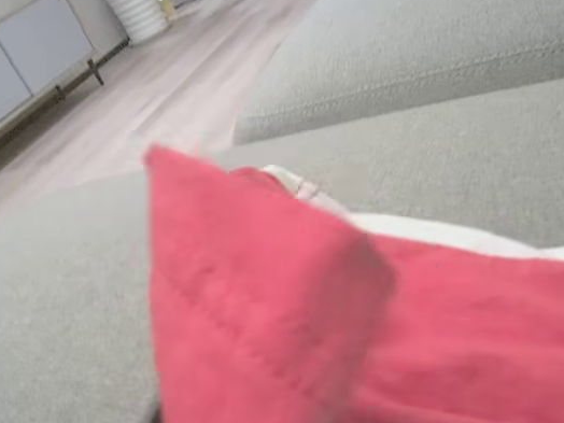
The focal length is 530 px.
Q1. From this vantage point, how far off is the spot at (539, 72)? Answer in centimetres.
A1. 47.9

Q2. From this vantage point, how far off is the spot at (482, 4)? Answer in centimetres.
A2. 54.0

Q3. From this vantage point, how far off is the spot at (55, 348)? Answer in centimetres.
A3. 27.2

